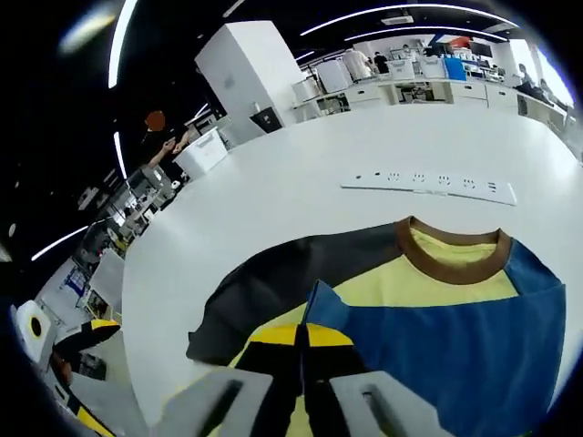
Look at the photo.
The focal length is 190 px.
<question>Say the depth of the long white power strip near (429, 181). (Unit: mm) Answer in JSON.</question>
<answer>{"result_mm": 230}</answer>
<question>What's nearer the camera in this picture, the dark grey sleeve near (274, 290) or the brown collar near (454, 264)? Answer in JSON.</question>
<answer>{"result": "brown collar"}</answer>
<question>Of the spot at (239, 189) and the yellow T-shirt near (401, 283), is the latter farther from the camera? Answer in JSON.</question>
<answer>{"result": false}</answer>
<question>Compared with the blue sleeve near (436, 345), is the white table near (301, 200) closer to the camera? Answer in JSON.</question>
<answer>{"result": false}</answer>
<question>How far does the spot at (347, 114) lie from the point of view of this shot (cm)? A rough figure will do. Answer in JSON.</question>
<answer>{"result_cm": 68}</answer>
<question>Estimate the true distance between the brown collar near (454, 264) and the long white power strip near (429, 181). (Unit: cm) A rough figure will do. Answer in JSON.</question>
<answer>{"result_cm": 15}</answer>
